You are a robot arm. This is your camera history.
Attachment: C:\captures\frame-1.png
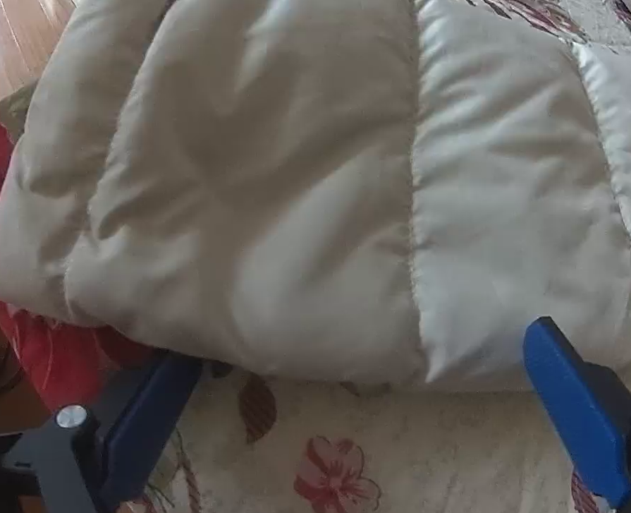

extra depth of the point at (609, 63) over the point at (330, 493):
5.9 cm.
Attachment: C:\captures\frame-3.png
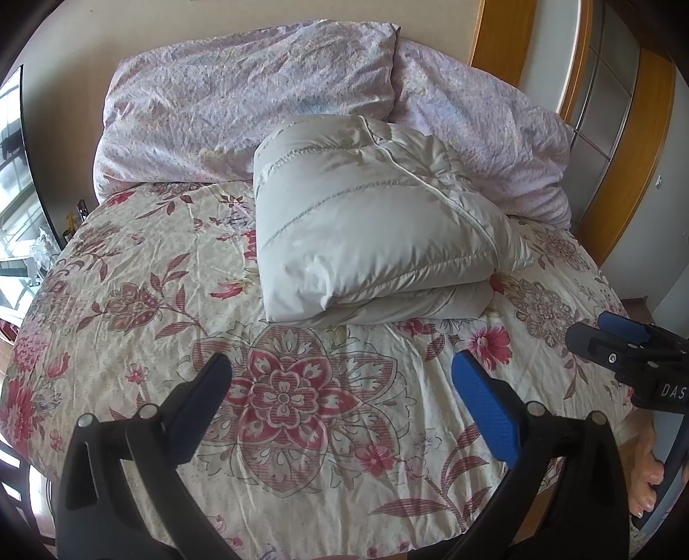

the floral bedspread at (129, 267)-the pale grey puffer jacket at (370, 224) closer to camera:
The pale grey puffer jacket.
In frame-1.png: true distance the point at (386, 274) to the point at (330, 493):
6.9 cm.
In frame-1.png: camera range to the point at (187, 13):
11.9 cm.
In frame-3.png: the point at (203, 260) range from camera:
29.3 cm.
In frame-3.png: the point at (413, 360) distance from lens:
23.8 cm.
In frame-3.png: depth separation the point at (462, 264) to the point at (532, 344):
5.0 cm.
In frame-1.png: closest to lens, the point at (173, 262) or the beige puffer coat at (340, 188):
The point at (173, 262).
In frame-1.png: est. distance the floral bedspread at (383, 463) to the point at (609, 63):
22.2 cm.
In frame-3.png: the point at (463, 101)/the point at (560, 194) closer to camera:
The point at (463, 101).
